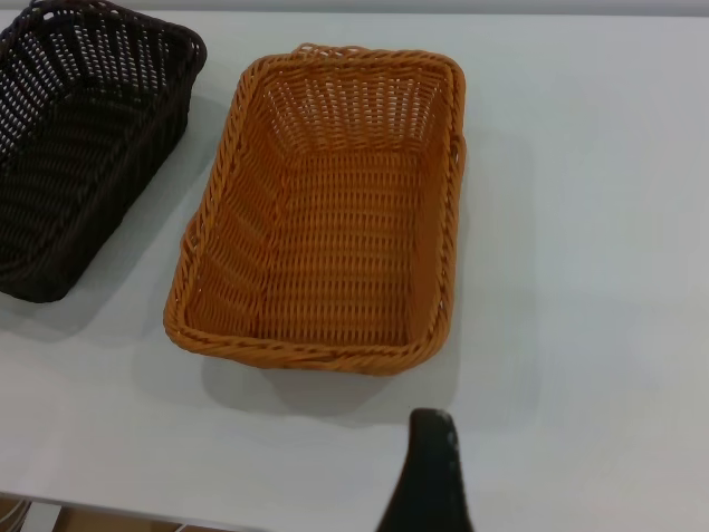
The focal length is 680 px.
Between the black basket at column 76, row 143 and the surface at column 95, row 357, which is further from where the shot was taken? black basket at column 76, row 143
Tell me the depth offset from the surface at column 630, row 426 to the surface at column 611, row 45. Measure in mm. 198
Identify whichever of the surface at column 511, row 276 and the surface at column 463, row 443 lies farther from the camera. surface at column 511, row 276
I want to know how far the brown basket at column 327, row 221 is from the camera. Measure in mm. 571
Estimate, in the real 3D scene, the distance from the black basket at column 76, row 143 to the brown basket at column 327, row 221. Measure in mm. 267
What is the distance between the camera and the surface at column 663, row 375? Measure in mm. 483
